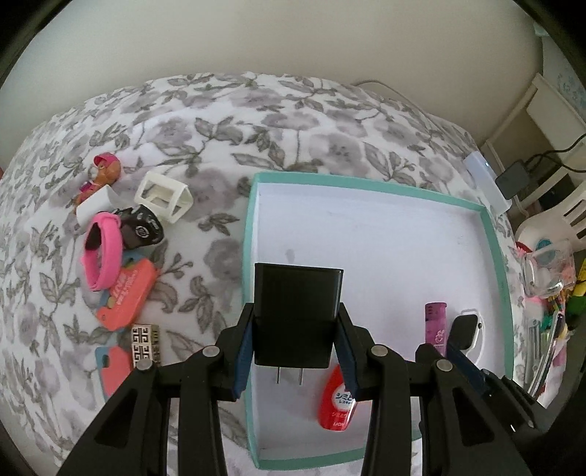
Tell me the width of the black plug adapter at pixel x=296, y=300 in the real world. A rough figure will do. Answer in a sentence.
Edge to edge, the black plug adapter at pixel x=296, y=300 spans 38 millimetres.
whats closer to the camera the floral blanket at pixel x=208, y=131 or the black plug adapter at pixel x=296, y=300
Answer in a sentence.
Weighing the floral blanket against the black plug adapter at pixel x=296, y=300 for camera distance, the nearer is the black plug adapter.
Could you estimate how far the white tray is from the camera? A rough figure will do. Answer in a sentence.
Along the camera's viewing axis, the white tray is 202 millimetres out.
